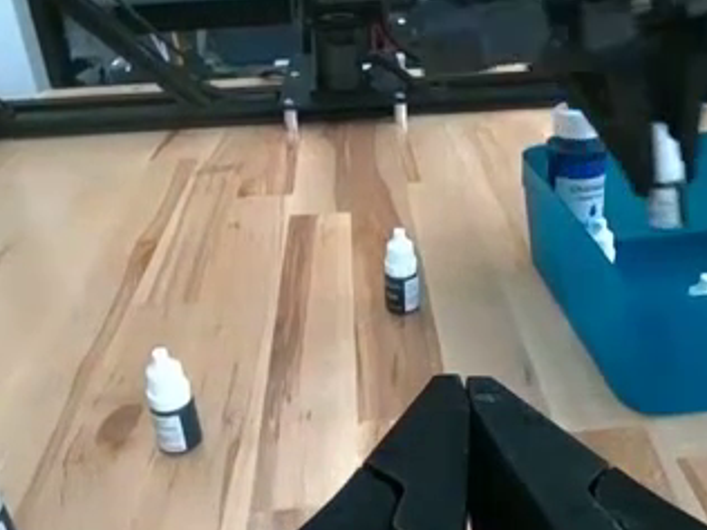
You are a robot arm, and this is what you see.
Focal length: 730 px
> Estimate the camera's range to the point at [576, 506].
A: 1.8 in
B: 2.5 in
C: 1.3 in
B
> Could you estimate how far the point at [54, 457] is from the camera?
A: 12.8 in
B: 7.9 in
A
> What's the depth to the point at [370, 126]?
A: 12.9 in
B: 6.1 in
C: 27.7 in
C
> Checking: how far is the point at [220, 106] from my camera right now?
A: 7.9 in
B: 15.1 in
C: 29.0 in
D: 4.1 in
C
